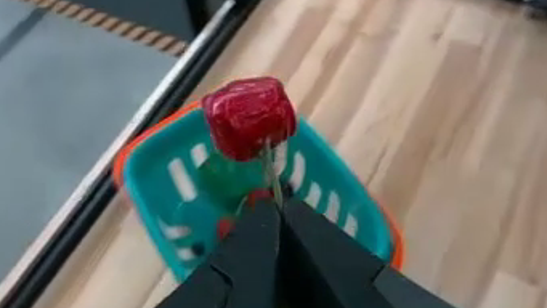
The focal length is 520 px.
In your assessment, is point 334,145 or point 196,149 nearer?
point 196,149

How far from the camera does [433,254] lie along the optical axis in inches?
19.49

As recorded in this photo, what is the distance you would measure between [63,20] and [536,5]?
5.826 ft

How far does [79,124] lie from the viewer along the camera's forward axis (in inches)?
65.51

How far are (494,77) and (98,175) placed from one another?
1.499 feet

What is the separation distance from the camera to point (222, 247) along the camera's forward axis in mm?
80

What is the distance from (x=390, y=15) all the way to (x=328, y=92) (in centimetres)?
15.2

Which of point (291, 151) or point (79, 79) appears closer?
point (291, 151)

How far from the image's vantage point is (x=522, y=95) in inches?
23.14

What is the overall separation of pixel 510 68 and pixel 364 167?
0.715 ft

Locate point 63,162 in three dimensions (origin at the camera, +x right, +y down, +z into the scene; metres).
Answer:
(-0.657, 0.027, 1.583)

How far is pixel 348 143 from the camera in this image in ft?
1.862

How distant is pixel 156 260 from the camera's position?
1.662ft

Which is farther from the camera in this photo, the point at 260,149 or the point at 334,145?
the point at 334,145

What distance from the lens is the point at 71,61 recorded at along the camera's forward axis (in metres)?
1.832

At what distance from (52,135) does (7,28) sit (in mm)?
638

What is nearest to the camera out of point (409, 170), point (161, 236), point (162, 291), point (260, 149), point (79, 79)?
point (260, 149)

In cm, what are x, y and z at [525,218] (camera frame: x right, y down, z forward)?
(23.7, 6.1, 50.8)

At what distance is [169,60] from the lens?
5.891 ft

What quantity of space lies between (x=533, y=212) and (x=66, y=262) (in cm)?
45.7

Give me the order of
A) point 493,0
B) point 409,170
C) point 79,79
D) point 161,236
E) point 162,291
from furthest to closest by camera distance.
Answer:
point 79,79 → point 493,0 → point 409,170 → point 162,291 → point 161,236

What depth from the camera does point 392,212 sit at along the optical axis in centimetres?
52.1

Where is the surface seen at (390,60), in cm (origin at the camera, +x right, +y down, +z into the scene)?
(13.9, -11.3, 63.0)
